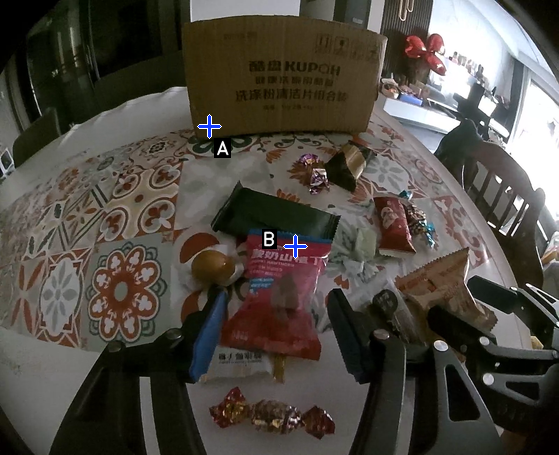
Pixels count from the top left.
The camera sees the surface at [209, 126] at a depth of 21.7 cm.
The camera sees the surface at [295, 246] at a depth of 13.7 cm.
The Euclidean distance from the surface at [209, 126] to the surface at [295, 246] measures 18.1 cm.
